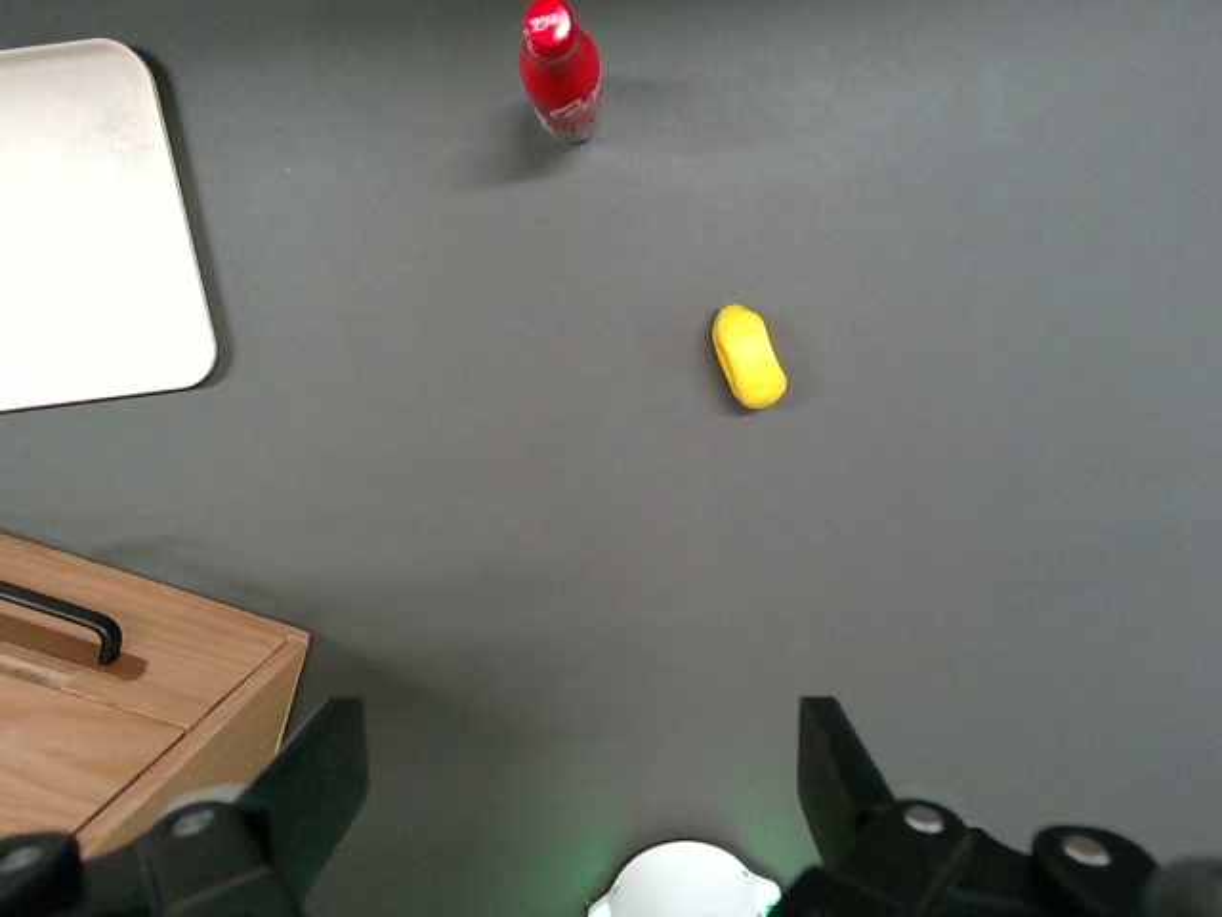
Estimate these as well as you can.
Were the photo printed and hung upside down on a wall, which of the bottle seen at (560, 67) or the lemon would be seen nearer the ceiling?
Options: the lemon | the bottle
-> the lemon
Is it wrong to say that the lemon sits left of the bottle seen at (560, 67) from the camera's point of view?
Options: yes | no
-> yes
A curtain is lowered over the photo from its top edge. Which of the bottle seen at (560, 67) or the lemon gets covered first?
Options: the lemon | the bottle
-> the bottle
Put a dot at the midpoint of the lemon and the bottle seen at (560, 67): is the lemon to the dot's left or right?
Options: left | right
-> right
